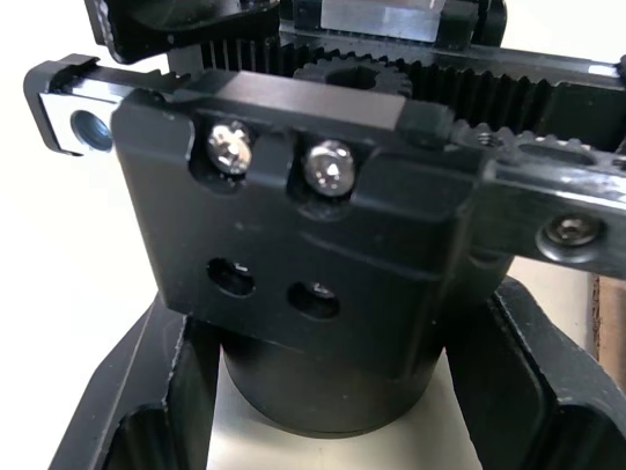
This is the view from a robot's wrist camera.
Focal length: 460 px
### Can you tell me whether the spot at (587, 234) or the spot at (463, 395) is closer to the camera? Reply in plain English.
The spot at (587, 234) sits closer.

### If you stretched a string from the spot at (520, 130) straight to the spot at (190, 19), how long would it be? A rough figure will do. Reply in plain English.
My estimate is 5 cm.

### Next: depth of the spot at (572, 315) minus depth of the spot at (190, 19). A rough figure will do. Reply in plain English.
Close to 5 cm.

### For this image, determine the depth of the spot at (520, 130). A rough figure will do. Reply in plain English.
About 7 cm from the camera.

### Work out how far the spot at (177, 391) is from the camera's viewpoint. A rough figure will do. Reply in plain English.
Depth: 6 cm.

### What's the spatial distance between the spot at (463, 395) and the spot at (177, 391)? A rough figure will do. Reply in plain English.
They're about 5 cm apart.

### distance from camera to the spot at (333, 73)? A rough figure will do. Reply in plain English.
It's 6 cm away.

